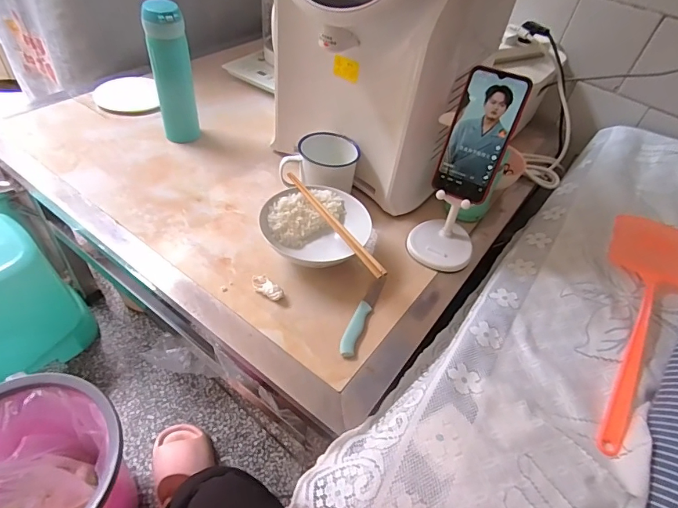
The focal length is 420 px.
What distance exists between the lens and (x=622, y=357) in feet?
1.715

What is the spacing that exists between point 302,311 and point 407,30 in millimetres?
374

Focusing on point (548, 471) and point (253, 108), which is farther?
point (253, 108)

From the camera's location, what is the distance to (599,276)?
62.8cm

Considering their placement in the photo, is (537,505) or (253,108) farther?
(253,108)

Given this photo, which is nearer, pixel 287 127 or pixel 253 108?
pixel 287 127

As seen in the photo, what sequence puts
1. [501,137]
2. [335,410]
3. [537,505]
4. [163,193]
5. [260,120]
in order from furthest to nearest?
1. [260,120]
2. [163,193]
3. [501,137]
4. [335,410]
5. [537,505]

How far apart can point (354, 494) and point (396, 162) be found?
0.439 m

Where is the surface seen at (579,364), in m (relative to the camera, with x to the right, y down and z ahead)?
(0.301, 0.139, 0.521)

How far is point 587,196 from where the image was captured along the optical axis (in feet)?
2.469

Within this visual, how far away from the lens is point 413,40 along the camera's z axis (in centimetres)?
50.8

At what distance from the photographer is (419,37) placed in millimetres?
501

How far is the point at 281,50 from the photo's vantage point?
0.637 meters

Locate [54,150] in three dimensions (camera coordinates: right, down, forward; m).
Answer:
(-0.494, -0.180, 0.723)

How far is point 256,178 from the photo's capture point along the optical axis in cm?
72.9

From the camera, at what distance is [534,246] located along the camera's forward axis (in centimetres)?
67.3

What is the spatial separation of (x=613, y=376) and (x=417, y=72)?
448 millimetres

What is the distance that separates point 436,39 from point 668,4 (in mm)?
544

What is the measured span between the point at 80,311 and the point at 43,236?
0.214 meters

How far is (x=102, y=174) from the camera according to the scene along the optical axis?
0.689 m

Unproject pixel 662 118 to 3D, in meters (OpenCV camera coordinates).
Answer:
(0.644, -0.271, 0.829)

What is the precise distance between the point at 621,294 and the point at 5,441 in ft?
3.141

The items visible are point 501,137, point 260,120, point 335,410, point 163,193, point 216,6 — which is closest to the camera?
point 335,410
